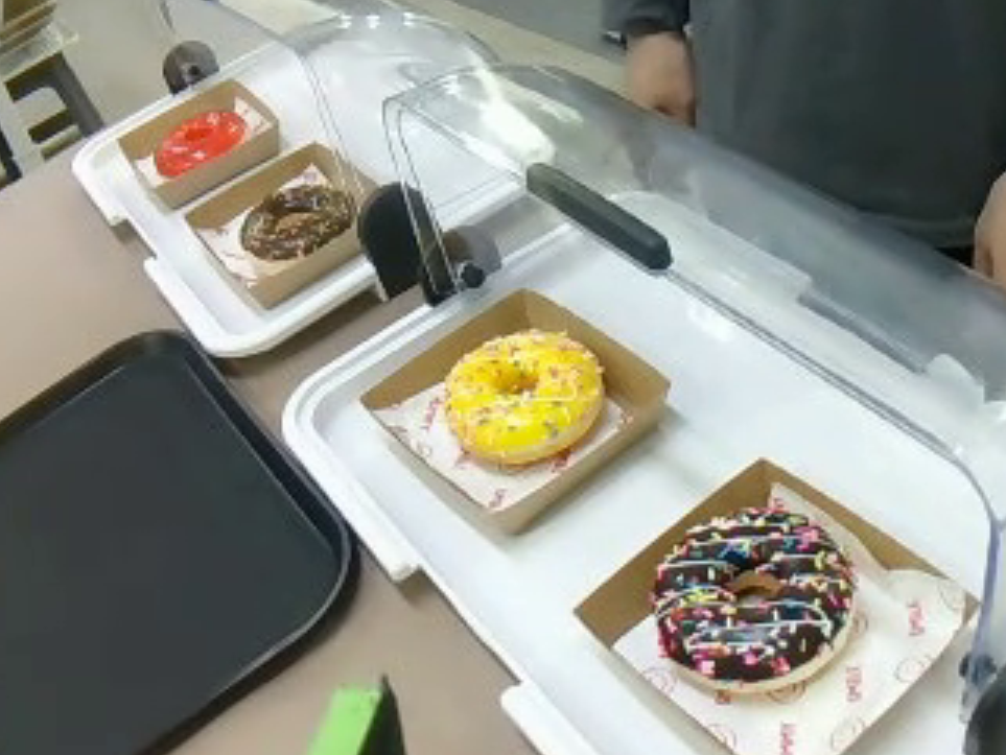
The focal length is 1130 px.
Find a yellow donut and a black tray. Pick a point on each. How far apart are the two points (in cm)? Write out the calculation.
Yellow donut: pixel (521, 393), depth: about 63.9 cm
Black tray: pixel (126, 559), depth: about 63.3 cm
Gap in the image plane: about 26.9 cm
Depth gap = 63.9 - 63.3 = 0.6 cm
Total distance = sqrt(gap in the image plane^2 + depth gap^2) = sqrt(26.9^2 + 0.6^2) = 26.9 cm
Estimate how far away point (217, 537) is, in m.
0.634
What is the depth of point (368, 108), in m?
0.691
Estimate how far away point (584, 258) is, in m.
0.764
